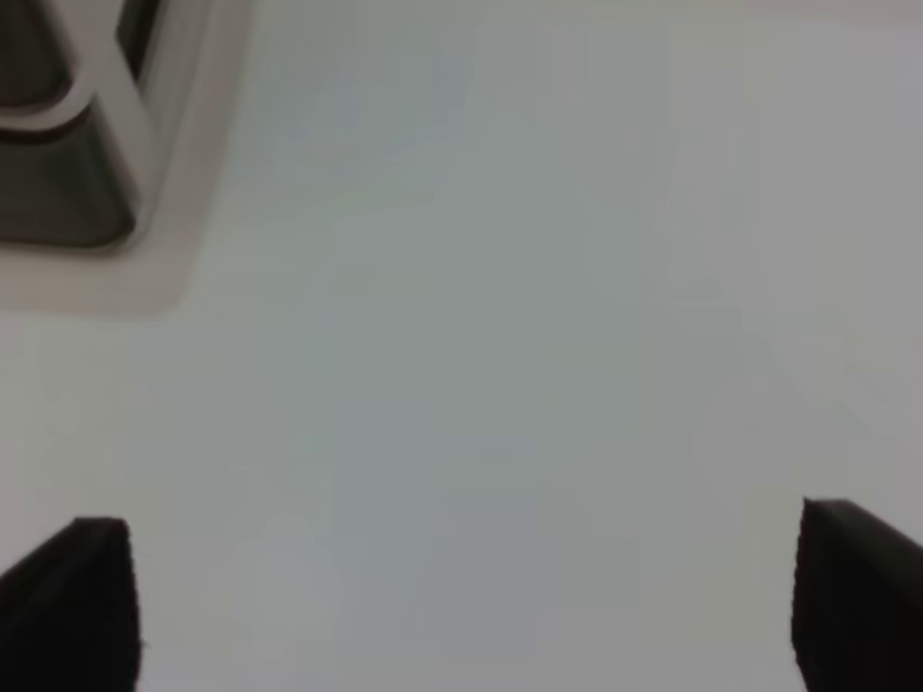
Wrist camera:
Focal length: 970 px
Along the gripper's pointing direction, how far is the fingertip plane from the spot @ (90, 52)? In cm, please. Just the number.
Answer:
24.8
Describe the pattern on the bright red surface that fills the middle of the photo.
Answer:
The surface in the middle isn't bright red; it is plain pale grey.
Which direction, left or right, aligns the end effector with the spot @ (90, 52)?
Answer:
left
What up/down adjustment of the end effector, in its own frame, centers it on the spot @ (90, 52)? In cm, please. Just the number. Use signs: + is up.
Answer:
2.5
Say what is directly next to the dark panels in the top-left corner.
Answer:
Pale bars are next to the dark panels.
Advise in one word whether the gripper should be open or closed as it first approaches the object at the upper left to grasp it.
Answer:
Open
